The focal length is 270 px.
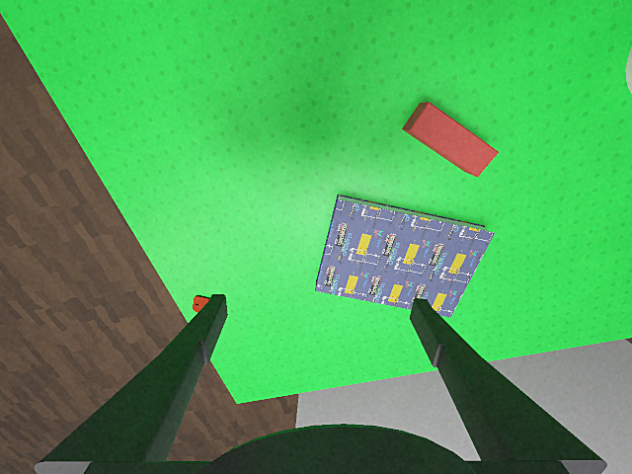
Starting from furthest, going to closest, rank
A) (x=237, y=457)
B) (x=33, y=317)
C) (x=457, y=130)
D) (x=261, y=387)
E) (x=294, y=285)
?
(x=33, y=317)
(x=261, y=387)
(x=294, y=285)
(x=457, y=130)
(x=237, y=457)

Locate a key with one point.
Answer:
(199,302)

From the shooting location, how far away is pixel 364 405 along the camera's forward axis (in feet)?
2.31

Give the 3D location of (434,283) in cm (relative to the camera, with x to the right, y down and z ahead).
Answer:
(14.0, 5.5, 32.3)

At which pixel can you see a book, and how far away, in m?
(399,255), 0.309 m

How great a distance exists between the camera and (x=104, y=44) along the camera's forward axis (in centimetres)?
25.5

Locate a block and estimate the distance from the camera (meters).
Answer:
[449, 139], 0.250 meters

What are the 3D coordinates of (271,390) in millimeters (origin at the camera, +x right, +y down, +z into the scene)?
(-72, 246, 440)

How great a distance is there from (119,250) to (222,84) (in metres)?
1.33

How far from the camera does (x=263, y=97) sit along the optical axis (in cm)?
26.8

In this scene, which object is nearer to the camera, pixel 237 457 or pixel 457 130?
pixel 237 457

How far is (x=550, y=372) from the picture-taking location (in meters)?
0.65

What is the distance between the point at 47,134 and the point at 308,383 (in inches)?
54.69

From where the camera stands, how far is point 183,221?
0.33 m

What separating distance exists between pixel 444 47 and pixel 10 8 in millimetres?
392

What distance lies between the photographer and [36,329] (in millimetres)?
1512

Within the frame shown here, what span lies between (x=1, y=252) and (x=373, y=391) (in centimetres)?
179.5

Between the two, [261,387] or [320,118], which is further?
[261,387]

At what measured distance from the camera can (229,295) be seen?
14.44 inches

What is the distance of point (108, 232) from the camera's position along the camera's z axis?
4.105 feet
